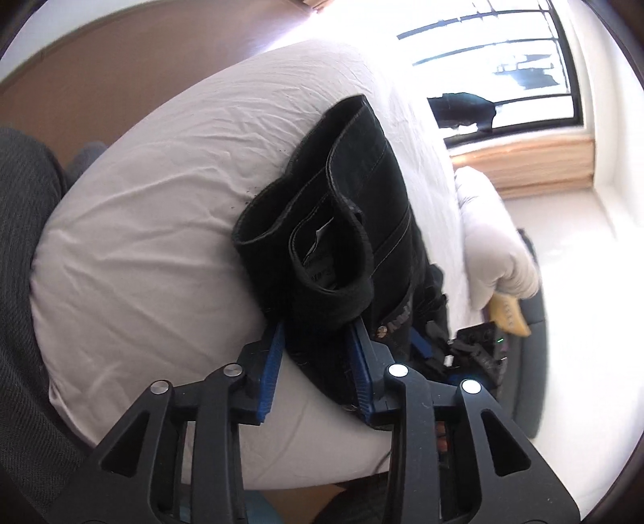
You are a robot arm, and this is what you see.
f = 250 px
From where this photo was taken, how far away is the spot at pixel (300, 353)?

12.9 centimeters.

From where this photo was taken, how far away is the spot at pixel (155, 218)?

8.4 centimeters.

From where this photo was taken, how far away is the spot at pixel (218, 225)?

10.7 centimeters.

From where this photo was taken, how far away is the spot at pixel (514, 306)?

142.2 centimeters.

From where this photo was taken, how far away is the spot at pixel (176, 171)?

9.1 centimeters.

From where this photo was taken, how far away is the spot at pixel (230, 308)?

11.1 centimeters.

